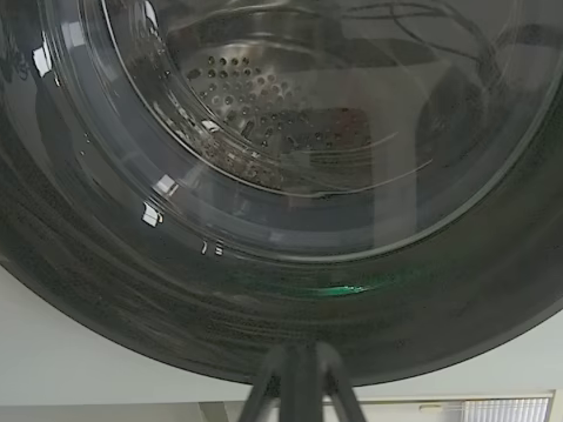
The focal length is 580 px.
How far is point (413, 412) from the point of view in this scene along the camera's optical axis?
166.6 centimetres

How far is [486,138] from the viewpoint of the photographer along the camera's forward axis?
0.381 meters

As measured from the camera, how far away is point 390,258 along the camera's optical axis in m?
0.421

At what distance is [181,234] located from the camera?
42.6 cm

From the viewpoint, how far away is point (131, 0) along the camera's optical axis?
380mm

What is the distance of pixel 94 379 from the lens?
0.460 m

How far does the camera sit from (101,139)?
0.397m

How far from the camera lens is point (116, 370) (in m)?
0.457

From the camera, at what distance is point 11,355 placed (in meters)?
0.463

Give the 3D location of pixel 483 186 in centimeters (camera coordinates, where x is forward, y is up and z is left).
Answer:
(38.9, 1.7, -13.9)
